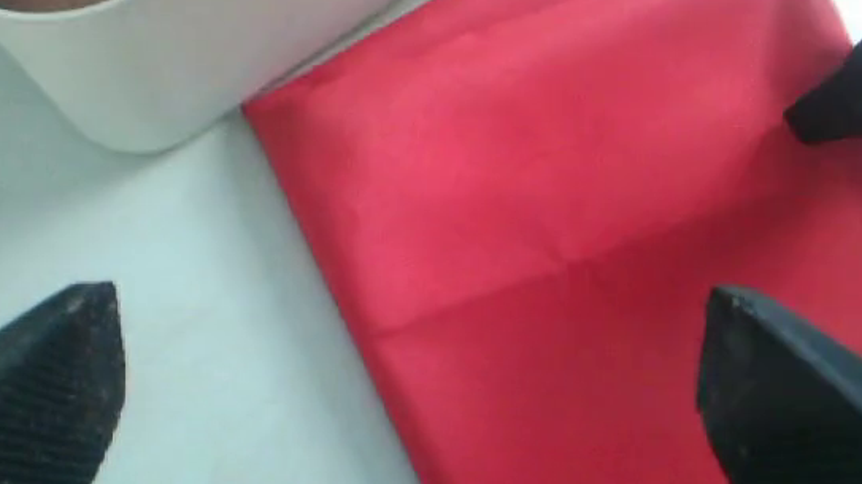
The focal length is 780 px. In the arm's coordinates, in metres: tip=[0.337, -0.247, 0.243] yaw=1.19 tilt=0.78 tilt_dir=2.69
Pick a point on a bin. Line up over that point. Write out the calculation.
Bin: pixel (226, 24)
Where the gripper would land: (372, 433)
Offset right in the picture ≈ -0.073 m
Offset up in the picture ≈ 0.169 m
Picture right, in the arm's axes = (cos(yaw), sin(yaw)) = (cos(1.19), sin(1.19)) = (0.372, 0.928)
Picture up, in the arm's axes = (-sin(yaw), cos(yaw)) = (-0.928, 0.372)
Move = offset right * picture right + offset up * picture up = -0.073 * (0.372, 0.928) + 0.169 * (-0.928, 0.372) = (-0.184, -0.005) m
Target = tip + move = (0.337, -0.247) + (-0.184, -0.005) = (0.153, -0.252) m
Distance to move = sqrt((-0.184)^2 + (-0.005)^2) = 0.184 m
Lined up before moving (within 0.02 m)? 0.184 >= 0.02, so no
